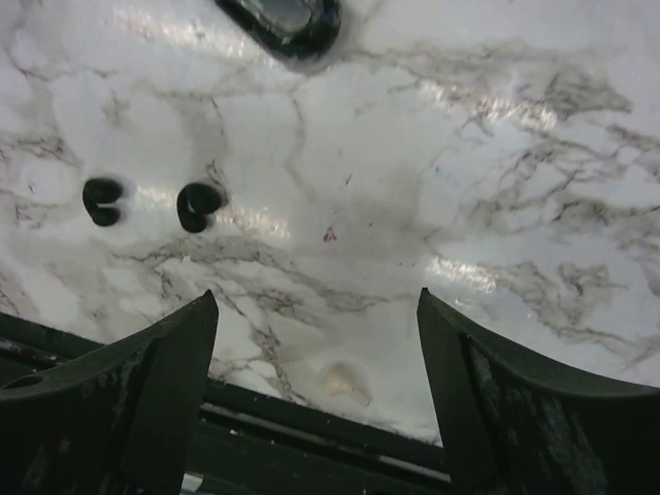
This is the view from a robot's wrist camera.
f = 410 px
Need the closer of the surface at 628,37 and the surface at 155,457 to the camera. Answer in a sentence.
Of the surface at 155,457 and the surface at 628,37, the one nearer the lens is the surface at 155,457.
Along the viewing direction, how far away is the surface at 570,376, in cm? Answer in a sentence.
Along the camera's viewing axis, the surface at 570,376 is 7.3 centimetres out.
Let me check the distance from the surface at 421,87 to the surface at 628,37. Answer in cm. Answer in a sentence.
From the surface at 421,87 to the surface at 628,37 it is 9.2 centimetres.
What distance is there between the surface at 155,457 and the surface at 622,83, in cm? Answer in a sentence.
The real-world distance between the surface at 155,457 and the surface at 622,83 is approximately 23.3 centimetres.
How far away does the surface at 51,42 sit from the point where this was shot, in cm? Answer in a sentence.
The surface at 51,42 has a depth from the camera of 20.5 centimetres.
How far does the surface at 201,169 sit from the surface at 570,376, in cm? Answer in a sentence.
The distance separating the surface at 570,376 and the surface at 201,169 is roughly 19.3 centimetres.
Give the depth of the surface at 201,169 relative to the camera. Answer in cm. Answer in a sentence.
The photo places the surface at 201,169 at a depth of 21.5 centimetres.
